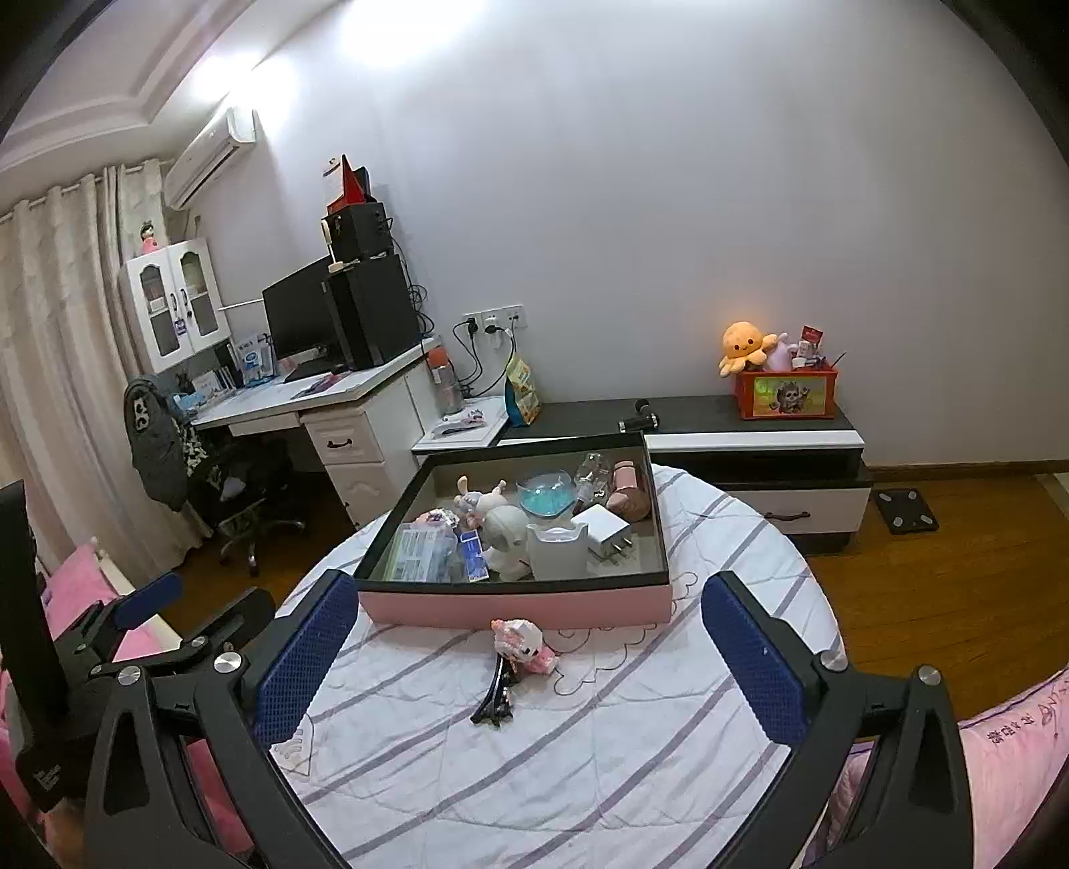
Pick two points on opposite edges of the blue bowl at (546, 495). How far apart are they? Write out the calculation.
True size ≈ 6.6 cm
Edge pixels: (519, 497), (576, 493)
Apparent size = sqrt((576 - 519)^2 + (497 - 493)^2) = 57 px
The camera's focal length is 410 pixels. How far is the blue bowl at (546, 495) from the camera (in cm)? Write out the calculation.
Distance from the camera = focal length * true size / apparent size = 410 * 6.6 / 57 = 47.5 cm
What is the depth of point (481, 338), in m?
1.52
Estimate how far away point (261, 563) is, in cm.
168.7
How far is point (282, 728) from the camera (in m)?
0.06
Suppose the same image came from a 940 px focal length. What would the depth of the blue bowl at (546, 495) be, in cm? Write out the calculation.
Distance from the camera = focal length * true size / apparent size = 940 * 6.6 / 57 = 108.8 cm
